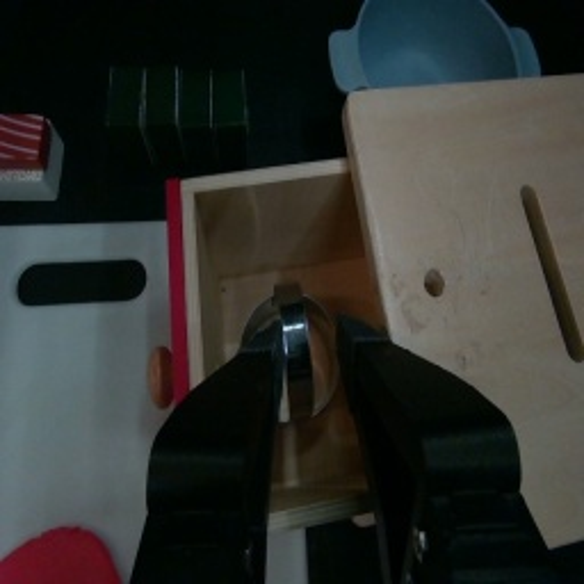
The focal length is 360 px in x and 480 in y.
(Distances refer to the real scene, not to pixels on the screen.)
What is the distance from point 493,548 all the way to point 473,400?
2.3cm

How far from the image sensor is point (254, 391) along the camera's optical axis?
0.297 ft

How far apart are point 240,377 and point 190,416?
0.060 feet

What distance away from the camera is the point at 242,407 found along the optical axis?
0.08 meters

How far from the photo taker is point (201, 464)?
7.2 cm

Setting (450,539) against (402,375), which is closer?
(450,539)

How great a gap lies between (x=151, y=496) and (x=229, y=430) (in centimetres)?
1.8

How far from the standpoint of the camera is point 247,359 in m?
0.11

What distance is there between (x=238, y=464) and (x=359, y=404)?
0.06 meters

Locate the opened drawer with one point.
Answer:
(240, 240)

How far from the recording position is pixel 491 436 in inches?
2.84

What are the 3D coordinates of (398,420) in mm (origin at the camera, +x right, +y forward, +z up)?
(25, 85, -23)

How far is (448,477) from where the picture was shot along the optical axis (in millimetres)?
71

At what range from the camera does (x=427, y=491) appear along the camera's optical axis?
72mm

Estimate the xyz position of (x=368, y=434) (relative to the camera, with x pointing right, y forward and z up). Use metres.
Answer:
(0.025, 0.115, -0.035)

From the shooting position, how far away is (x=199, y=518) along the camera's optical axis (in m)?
0.07
